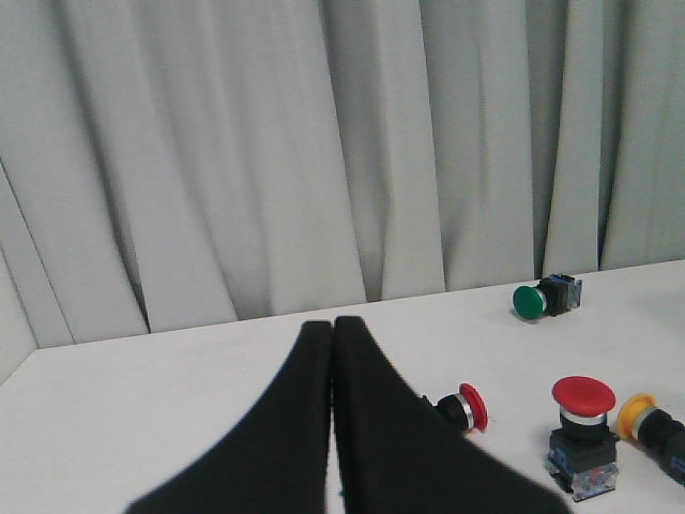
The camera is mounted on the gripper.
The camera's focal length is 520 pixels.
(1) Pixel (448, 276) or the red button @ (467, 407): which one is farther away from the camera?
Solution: pixel (448, 276)
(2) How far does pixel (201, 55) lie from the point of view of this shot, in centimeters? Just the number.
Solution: 55.0
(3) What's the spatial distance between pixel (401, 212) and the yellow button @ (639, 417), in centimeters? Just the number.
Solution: 31.3
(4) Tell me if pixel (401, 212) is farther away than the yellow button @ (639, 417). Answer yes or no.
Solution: yes
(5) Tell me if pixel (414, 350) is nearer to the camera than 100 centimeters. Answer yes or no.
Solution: yes
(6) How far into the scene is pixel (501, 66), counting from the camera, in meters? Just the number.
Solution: 0.577
